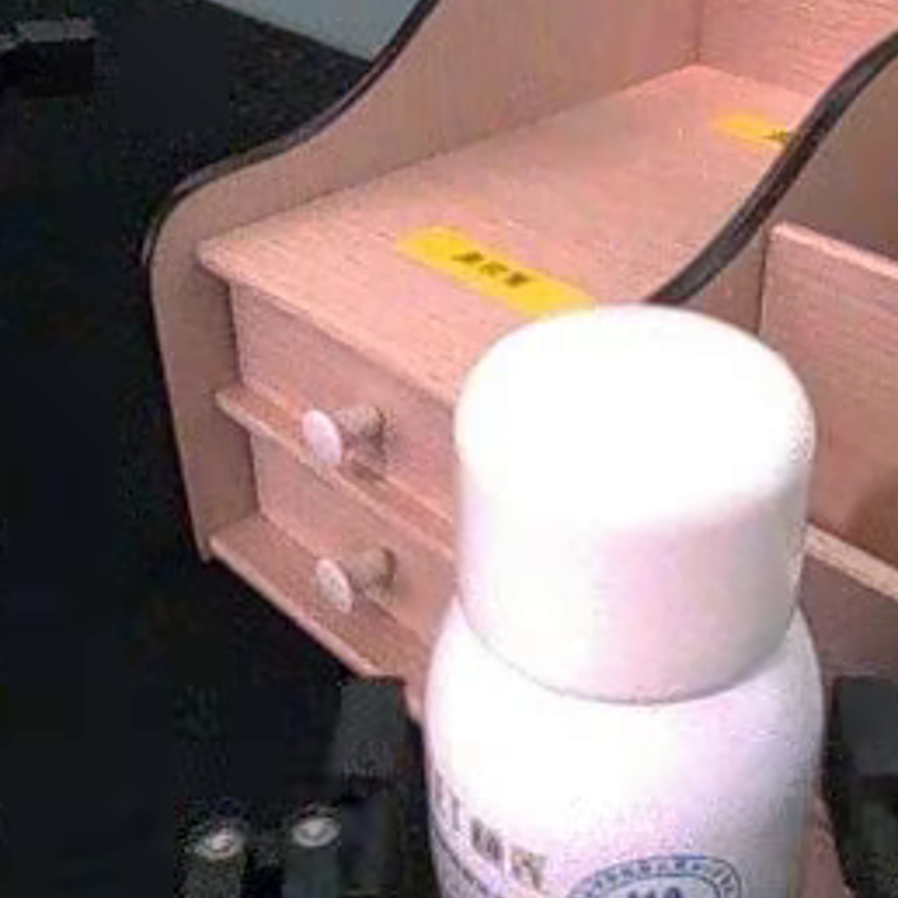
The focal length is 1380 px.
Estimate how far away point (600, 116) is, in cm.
36.8
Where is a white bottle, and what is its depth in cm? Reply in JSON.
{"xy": [621, 694], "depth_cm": 12.4}
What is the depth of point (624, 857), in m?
0.128
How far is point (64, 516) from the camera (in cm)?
35.0
